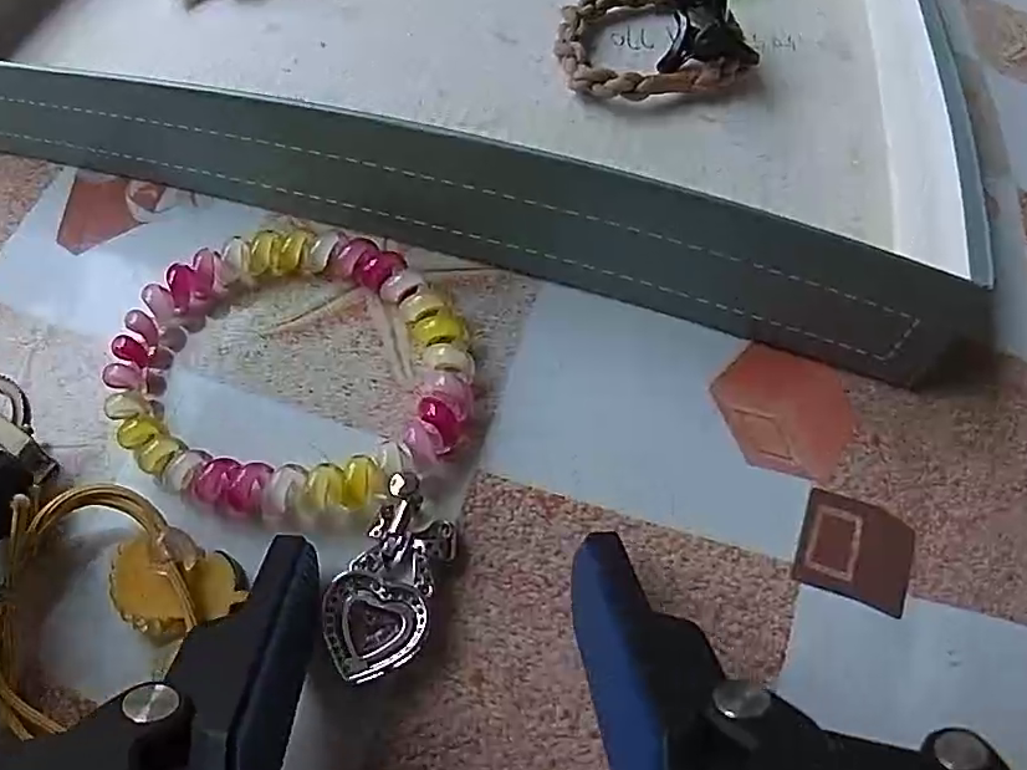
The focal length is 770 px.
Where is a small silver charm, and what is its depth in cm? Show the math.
Pixel: (374, 603)
Edge pixels: (352, 562), (428, 606)
Apparent span = √((428 − 352)² + (606 − 562)²) = 88 px
Physical span ≈ 1.5 cm
Depth = focal length × physical span / apparent span = 770 × 1.5 / 88 = 13.1 cm
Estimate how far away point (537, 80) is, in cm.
18.5
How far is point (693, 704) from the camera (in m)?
0.08
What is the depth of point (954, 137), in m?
0.14
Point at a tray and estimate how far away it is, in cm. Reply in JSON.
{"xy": [437, 103], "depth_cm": 18.1}
